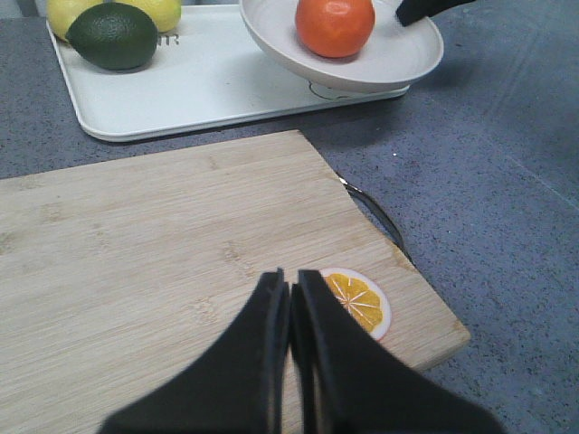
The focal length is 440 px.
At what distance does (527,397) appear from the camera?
0.28 meters

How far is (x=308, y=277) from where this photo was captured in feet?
0.39

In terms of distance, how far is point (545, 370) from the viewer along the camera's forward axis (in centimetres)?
29.4

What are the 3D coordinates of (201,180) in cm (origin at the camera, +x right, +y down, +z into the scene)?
(-7.2, -1.3, 35.8)

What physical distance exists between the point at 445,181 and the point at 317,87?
189 millimetres

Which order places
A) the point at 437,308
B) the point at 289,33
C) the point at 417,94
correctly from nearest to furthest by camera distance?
the point at 437,308
the point at 289,33
the point at 417,94

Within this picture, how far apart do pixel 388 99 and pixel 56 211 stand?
379 mm

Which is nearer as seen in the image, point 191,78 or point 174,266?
point 174,266

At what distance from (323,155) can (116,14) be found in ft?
0.82

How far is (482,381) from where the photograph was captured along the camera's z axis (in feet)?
0.93

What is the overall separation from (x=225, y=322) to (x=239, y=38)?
426 mm

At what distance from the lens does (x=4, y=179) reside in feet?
1.07

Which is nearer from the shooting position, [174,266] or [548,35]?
[174,266]

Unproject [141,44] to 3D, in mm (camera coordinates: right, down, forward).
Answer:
(-153, -157, 461)

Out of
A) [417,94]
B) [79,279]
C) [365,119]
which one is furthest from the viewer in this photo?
[417,94]

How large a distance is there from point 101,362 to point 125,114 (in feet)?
0.85

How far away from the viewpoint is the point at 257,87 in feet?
1.65

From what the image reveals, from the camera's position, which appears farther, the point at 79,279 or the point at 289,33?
the point at 289,33

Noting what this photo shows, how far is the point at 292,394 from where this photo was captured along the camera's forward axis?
180 mm

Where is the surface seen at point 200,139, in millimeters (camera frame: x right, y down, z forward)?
(-86, -55, 423)

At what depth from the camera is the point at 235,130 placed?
44.2 centimetres

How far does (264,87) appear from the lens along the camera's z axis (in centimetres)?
50.4

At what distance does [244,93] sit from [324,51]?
114 millimetres
